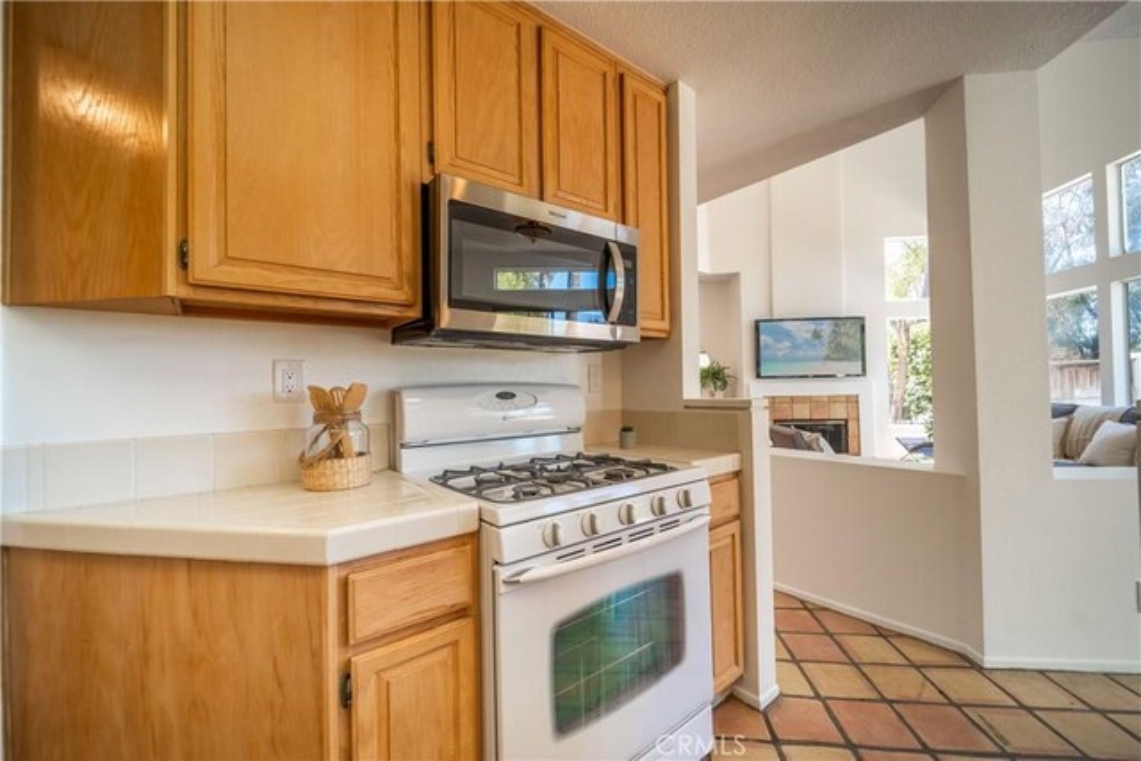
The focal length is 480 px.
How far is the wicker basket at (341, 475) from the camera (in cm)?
119.5
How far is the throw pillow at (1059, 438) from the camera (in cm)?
350.0
